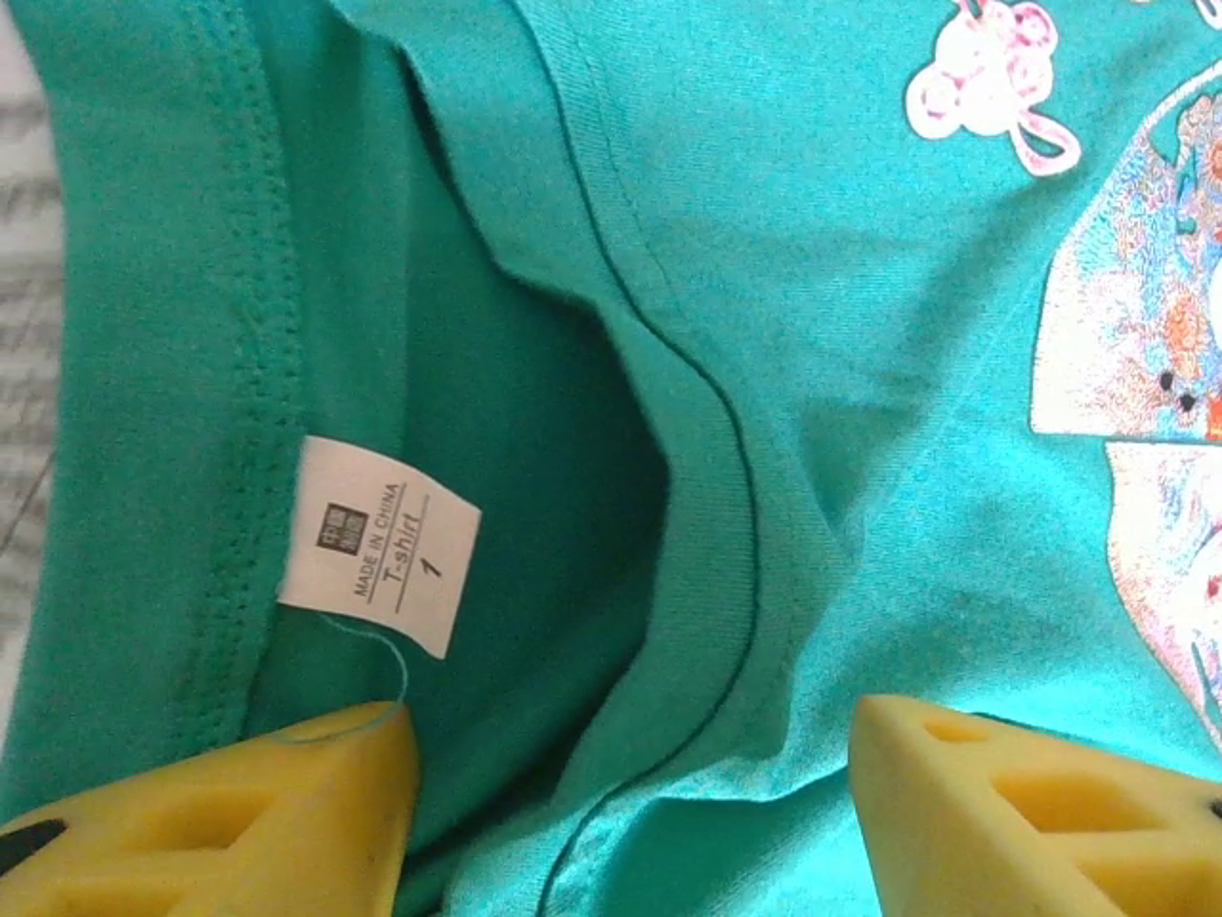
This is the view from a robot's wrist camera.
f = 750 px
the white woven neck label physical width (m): 0.021
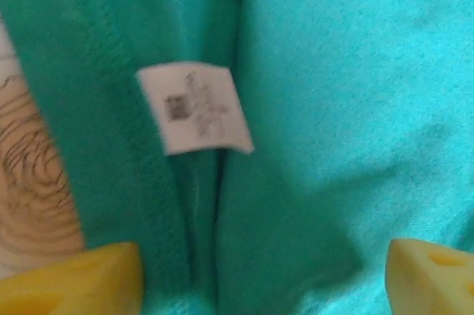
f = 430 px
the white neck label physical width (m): 0.019
